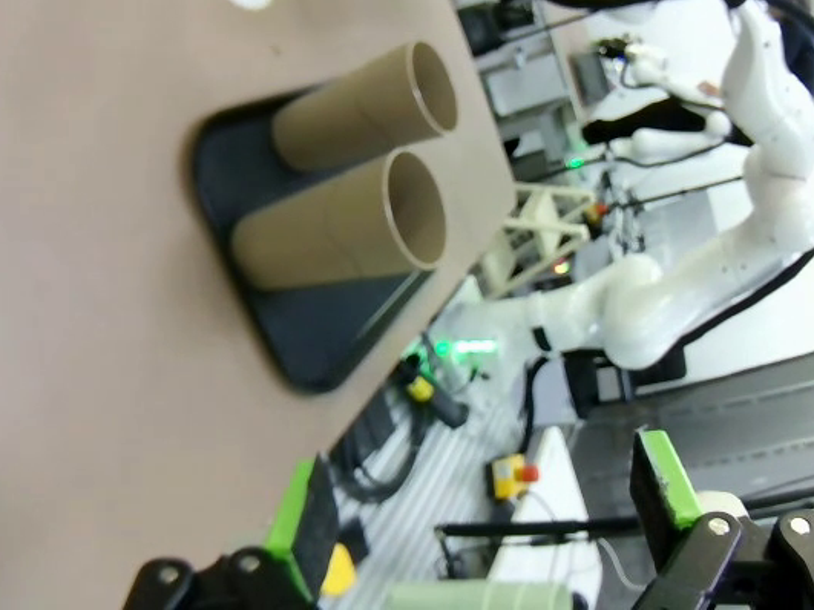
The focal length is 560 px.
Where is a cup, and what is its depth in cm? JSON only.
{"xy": [394, 103], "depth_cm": 42.6}
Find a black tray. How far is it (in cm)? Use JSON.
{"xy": [319, 330], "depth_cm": 50.9}
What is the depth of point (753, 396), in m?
3.622
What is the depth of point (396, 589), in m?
0.725
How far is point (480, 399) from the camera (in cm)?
105.2
